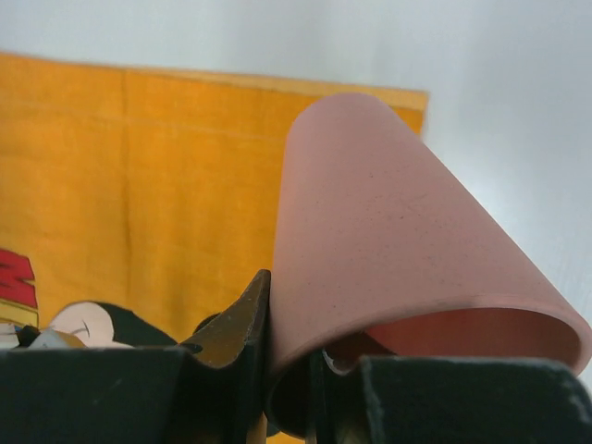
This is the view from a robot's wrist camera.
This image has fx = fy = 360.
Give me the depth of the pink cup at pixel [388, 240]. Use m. 0.089
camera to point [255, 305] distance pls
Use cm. 10.0
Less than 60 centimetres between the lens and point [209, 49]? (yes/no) yes
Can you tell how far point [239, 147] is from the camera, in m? 0.354
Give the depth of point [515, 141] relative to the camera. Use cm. 29.9
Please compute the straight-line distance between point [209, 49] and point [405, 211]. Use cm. 31.3
